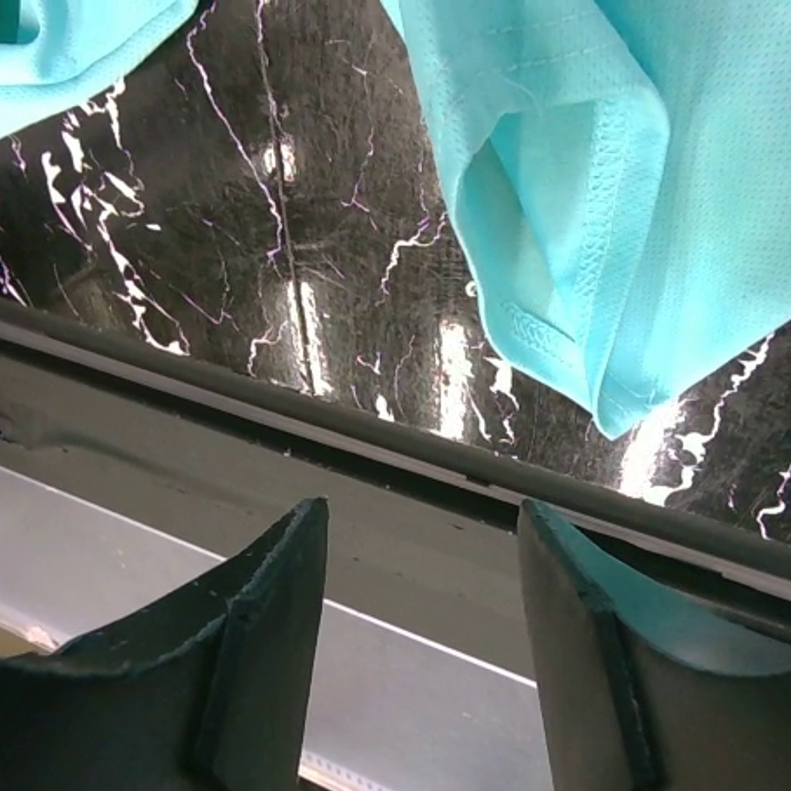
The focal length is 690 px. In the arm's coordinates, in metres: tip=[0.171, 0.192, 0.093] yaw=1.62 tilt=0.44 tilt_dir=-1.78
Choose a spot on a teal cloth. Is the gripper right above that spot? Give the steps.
Teal cloth: pixel (671, 173)
Where the gripper would land: (528, 329)
Gap right in the picture: about 0.028 m
Gap up in the picture: about 0.050 m
Picture right, in the arm's axes = (cos(yaw), sin(yaw)) = (cos(1.62), sin(1.62)) = (-0.049, 0.999)
Picture up, in the arm's axes = (-sin(yaw), cos(yaw)) = (-0.999, -0.049)
Move = gap right * picture right + gap up * picture up = 0.028 * (-0.049, 0.999) + 0.050 * (-0.999, -0.049) = (-0.051, 0.026) m
Target = tip + move = (0.171, 0.192) + (-0.051, 0.026) = (0.120, 0.218) m
Distance to move = sqrt((-0.051)^2 + 0.026^2) = 0.057 m
Lined up (within 0.02 m)? 0.057 >= 0.02, so no
